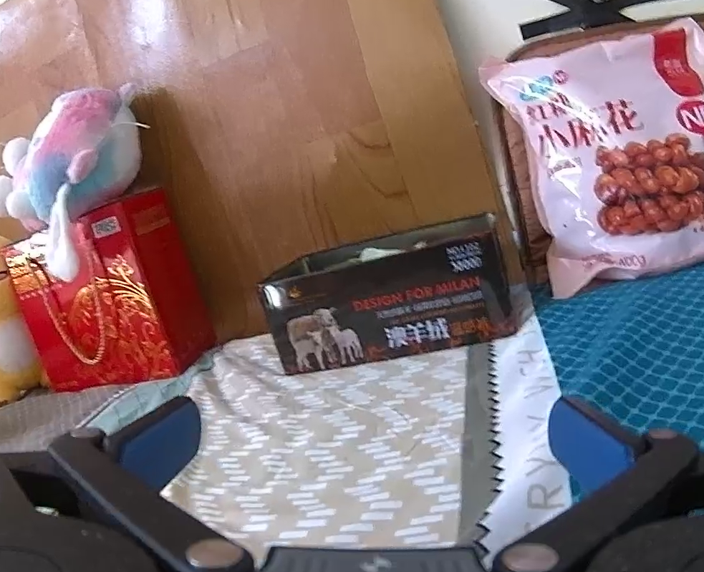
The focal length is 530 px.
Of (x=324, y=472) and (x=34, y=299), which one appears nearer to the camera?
(x=324, y=472)

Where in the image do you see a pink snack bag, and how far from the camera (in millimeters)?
(637,159), 375 millimeters

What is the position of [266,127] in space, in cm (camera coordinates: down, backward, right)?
(-16.7, -54.1, -9.2)

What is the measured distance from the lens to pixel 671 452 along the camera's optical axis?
0.08 metres

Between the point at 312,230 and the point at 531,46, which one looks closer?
the point at 531,46

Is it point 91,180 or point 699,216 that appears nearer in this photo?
point 699,216

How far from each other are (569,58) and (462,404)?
32.2 cm

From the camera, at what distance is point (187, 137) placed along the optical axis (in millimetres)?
568

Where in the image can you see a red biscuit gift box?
[114,295]

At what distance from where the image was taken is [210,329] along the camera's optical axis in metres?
0.62

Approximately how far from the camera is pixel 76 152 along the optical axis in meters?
0.46

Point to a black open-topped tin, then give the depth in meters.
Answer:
(386, 302), 0.413 meters

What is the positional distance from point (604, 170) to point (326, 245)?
307 mm

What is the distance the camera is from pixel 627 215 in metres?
0.38

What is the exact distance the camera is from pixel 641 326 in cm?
31.0

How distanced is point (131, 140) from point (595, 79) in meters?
0.47

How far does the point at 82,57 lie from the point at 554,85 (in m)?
0.55

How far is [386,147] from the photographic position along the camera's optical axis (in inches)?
20.61

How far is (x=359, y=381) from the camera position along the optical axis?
39.8 centimetres

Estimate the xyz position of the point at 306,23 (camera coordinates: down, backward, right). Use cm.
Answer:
(-26.6, -49.5, -4.8)
